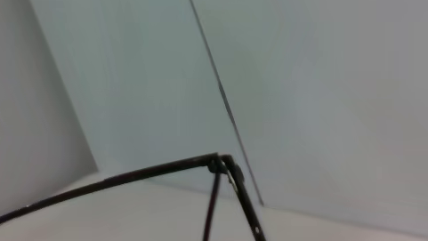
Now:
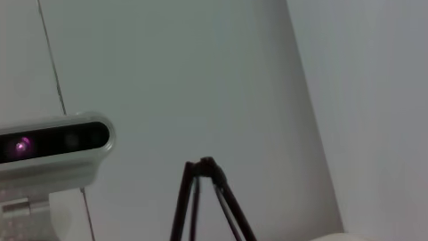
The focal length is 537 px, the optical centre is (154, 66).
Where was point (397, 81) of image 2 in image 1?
[112, 36]
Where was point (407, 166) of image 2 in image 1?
[131, 105]
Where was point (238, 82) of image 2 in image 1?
out of view
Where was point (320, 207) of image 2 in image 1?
[80, 153]
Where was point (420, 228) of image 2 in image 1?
[149, 152]
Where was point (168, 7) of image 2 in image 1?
out of view
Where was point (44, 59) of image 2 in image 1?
out of view
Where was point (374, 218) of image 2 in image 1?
[119, 152]
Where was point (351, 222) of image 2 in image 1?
[105, 160]
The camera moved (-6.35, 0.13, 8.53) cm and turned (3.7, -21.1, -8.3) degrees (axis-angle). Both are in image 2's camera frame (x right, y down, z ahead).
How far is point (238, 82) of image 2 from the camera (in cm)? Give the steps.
Match in image 1: out of view, so can't triangulate
Estimated depth ≈ 78.9 cm
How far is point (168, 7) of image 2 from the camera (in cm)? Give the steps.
Match in image 1: out of view, so can't triangulate
Estimated depth ≈ 75.9 cm
